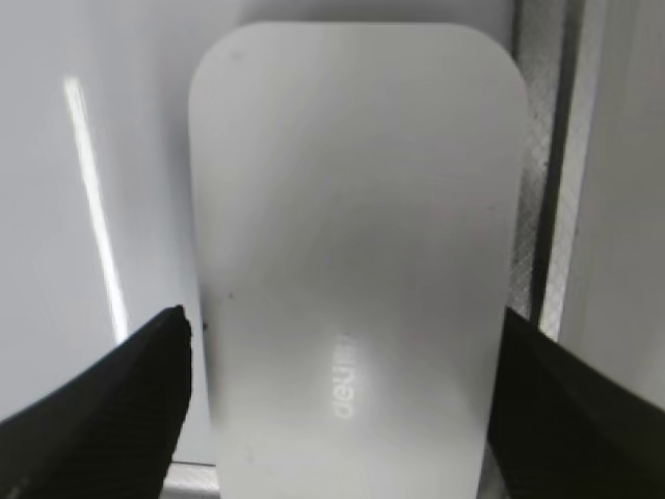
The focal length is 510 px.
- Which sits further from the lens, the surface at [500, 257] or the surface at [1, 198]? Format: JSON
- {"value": "surface at [1, 198]"}
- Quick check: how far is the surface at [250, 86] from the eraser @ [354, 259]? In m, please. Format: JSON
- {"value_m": 0.037}
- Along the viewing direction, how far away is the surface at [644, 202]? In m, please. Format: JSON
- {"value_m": 0.128}
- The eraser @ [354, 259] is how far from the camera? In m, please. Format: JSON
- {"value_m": 0.097}
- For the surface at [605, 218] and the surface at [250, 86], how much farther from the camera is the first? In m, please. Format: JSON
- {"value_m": 0.041}
